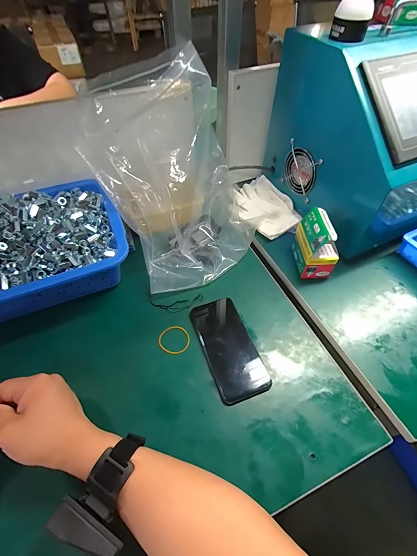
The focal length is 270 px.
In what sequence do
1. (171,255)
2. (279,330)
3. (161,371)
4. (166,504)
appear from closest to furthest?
(166,504) → (161,371) → (279,330) → (171,255)

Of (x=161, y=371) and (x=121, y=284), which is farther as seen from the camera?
(x=121, y=284)

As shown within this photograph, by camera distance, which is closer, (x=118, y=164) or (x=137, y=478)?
(x=137, y=478)

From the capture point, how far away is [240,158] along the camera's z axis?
0.61 meters

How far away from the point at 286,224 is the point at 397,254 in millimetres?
218

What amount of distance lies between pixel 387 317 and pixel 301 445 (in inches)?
10.17

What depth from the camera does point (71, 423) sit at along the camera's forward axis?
29.0 cm

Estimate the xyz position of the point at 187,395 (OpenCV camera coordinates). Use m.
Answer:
(-0.029, 0.157, 0.367)

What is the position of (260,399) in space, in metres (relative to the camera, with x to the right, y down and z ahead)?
(0.070, 0.163, 0.369)

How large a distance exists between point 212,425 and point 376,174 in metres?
0.42

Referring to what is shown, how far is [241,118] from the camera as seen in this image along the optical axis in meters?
0.55

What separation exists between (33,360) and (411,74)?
690mm

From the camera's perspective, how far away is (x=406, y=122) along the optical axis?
38.7cm

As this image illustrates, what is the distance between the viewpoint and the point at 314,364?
1.333 feet

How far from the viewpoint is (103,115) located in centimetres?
45.5

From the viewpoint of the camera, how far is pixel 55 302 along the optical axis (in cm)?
44.9

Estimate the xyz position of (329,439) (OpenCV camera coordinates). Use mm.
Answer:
(150, 201, 340)

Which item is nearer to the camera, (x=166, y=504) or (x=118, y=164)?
(x=166, y=504)

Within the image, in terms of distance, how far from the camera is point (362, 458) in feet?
1.07

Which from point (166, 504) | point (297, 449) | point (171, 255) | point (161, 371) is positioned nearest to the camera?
point (166, 504)

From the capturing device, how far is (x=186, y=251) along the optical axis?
0.49 m

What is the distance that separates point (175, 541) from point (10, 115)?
22.51 inches

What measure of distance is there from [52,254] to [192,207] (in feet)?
0.79
